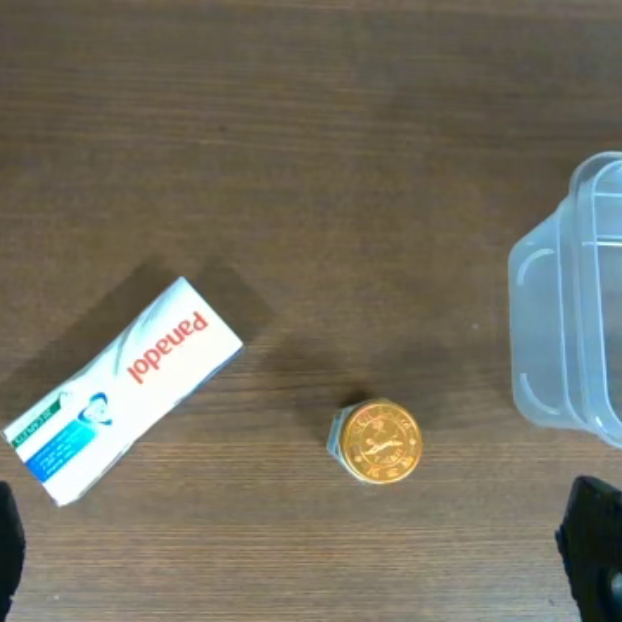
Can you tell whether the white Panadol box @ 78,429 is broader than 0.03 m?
yes
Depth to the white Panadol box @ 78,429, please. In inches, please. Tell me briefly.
In this image, the depth of the white Panadol box @ 78,429 is roughly 11.0 in.
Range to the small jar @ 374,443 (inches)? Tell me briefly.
The depth of the small jar @ 374,443 is 10.6 in.
